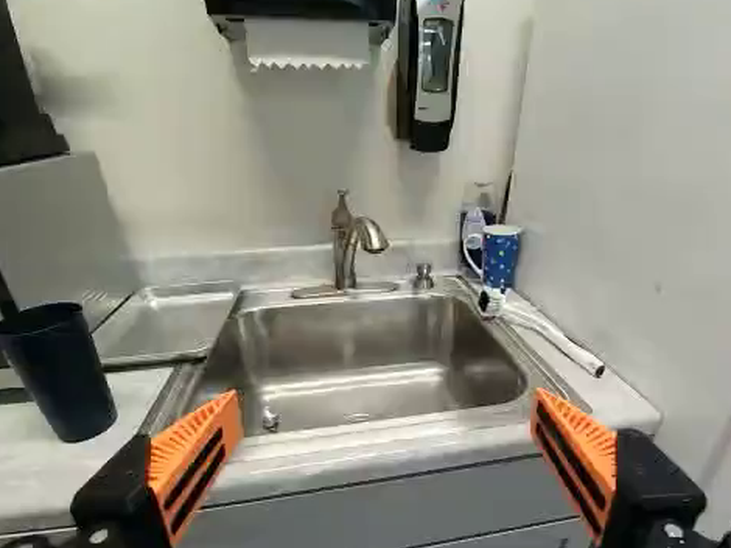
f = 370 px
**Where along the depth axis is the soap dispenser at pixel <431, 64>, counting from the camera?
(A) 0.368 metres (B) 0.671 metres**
(B) 0.671 metres

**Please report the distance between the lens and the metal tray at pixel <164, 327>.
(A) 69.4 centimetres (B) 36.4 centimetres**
(A) 69.4 centimetres

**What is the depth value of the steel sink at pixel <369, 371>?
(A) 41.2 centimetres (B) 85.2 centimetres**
(B) 85.2 centimetres

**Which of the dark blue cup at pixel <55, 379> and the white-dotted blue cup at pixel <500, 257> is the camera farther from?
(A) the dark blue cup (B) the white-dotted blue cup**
(B) the white-dotted blue cup

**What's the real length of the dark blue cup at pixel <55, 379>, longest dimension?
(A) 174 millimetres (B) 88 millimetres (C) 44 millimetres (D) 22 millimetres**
(A) 174 millimetres

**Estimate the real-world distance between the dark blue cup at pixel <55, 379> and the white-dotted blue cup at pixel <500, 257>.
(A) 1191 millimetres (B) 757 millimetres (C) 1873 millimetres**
(B) 757 millimetres

